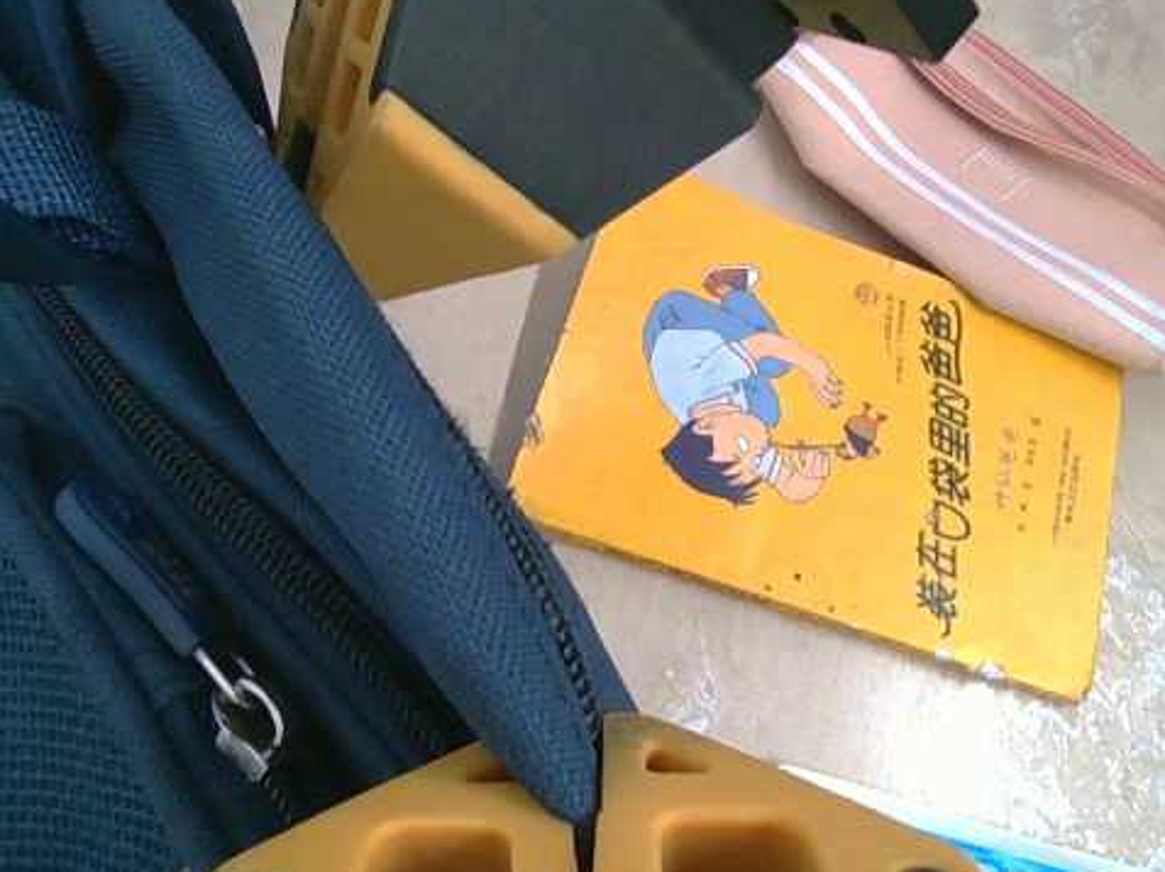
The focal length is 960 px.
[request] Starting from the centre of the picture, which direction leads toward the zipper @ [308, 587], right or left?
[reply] left
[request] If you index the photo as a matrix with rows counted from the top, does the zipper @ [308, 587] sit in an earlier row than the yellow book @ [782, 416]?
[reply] no
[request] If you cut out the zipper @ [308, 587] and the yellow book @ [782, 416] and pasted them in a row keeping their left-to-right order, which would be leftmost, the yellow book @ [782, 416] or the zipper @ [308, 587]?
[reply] the zipper
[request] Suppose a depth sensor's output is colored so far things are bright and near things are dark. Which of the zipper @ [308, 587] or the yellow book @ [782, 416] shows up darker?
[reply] the zipper
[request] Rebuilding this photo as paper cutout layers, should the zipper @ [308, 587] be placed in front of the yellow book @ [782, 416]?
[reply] yes
